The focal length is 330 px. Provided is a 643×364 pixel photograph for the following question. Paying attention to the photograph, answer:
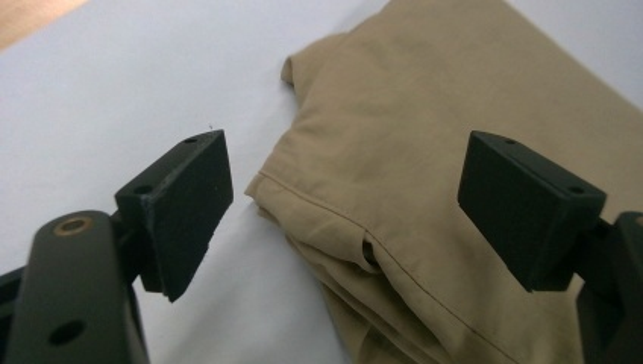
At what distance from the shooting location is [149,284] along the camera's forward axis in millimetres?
75

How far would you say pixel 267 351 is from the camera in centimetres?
12.8

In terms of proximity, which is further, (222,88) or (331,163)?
(222,88)

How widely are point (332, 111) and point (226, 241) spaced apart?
72 millimetres

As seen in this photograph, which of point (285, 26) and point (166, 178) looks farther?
point (285, 26)

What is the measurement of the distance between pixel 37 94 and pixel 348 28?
0.157 m

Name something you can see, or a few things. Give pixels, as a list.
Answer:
- cloth [395, 175]

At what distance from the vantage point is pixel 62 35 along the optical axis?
165mm

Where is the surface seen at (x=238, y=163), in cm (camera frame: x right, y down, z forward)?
(-3.8, -0.9, 15.1)

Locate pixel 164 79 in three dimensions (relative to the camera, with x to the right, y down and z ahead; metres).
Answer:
(-0.078, -0.051, 0.162)

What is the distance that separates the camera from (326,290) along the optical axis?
132 mm

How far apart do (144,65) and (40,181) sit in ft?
0.230

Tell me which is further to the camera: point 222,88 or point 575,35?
point 575,35

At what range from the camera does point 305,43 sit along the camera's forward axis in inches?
6.92

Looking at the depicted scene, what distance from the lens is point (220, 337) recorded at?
12.8cm

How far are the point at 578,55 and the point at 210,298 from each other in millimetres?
235

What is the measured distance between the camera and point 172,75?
0.163m

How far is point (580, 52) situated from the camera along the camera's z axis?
18.9 centimetres
